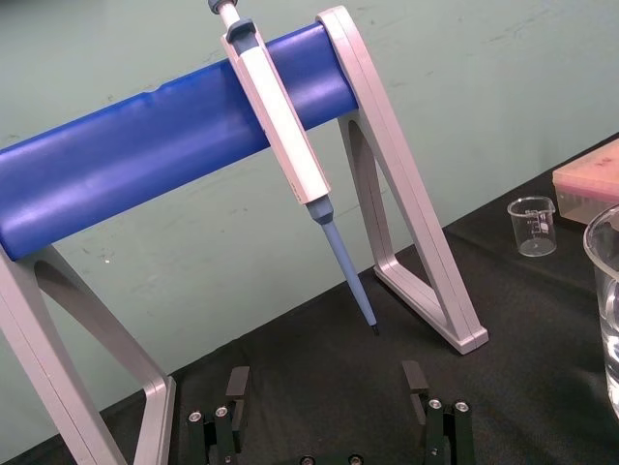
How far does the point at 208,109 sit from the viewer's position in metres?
0.269

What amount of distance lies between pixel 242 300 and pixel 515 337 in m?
0.521

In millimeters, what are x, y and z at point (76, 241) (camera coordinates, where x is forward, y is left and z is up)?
(610, 378, -14)

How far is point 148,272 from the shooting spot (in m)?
0.652

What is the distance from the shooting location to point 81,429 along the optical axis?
9.73 inches

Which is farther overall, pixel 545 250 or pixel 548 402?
pixel 545 250

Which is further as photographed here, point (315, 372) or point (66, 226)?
point (315, 372)

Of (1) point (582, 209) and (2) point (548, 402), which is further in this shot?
(1) point (582, 209)

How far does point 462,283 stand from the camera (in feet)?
0.931

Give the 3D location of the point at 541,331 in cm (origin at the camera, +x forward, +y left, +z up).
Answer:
(27.3, -16.4, -7.1)

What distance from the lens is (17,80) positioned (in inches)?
20.77

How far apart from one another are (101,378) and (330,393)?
564 mm

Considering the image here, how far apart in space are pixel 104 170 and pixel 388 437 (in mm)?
261

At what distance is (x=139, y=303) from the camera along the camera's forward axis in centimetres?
66.5

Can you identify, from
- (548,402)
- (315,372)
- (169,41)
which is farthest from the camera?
(169,41)

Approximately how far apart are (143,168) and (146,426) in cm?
23.3

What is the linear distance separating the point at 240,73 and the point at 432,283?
0.640 feet

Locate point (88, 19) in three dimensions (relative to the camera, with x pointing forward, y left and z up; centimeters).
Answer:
(53.4, 31.5, 29.9)

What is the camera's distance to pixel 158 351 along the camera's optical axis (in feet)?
2.293

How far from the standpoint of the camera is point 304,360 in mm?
351

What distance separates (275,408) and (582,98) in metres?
0.911

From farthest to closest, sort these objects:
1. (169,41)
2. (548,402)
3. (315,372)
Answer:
(169,41) → (315,372) → (548,402)

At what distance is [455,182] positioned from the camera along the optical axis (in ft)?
2.584
